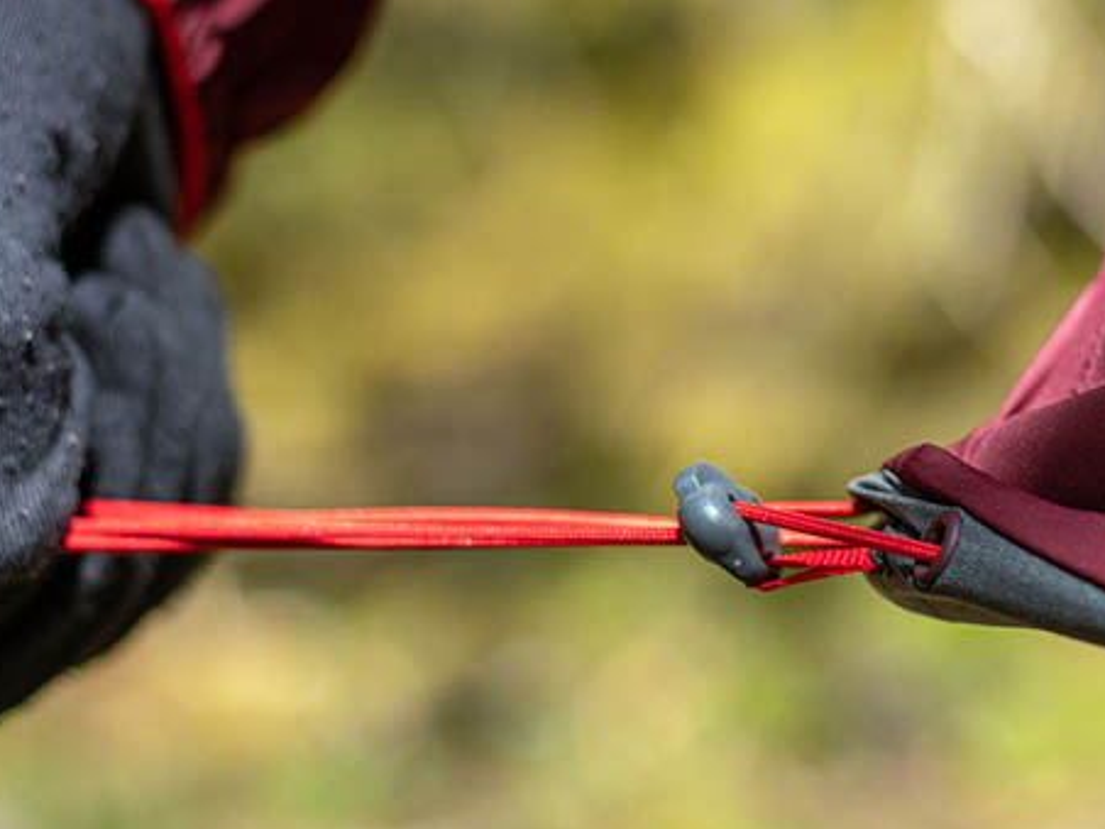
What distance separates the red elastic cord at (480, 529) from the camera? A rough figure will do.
430 millimetres.
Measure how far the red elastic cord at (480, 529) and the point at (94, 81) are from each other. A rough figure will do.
88 millimetres.
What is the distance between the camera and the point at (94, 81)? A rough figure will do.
450 millimetres.
